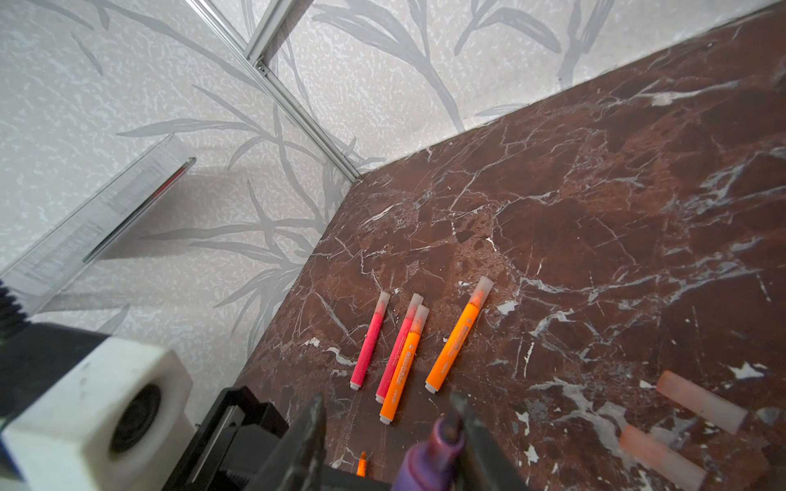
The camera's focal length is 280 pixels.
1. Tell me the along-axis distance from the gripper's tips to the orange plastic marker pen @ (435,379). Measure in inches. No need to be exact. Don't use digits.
five inches
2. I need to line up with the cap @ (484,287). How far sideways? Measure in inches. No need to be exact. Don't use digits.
right five inches
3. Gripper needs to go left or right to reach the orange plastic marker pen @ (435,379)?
right
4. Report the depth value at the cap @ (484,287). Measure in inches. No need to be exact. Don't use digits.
thirteen inches
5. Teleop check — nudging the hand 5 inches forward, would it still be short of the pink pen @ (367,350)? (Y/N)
Y
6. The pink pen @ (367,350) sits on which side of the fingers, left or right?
left
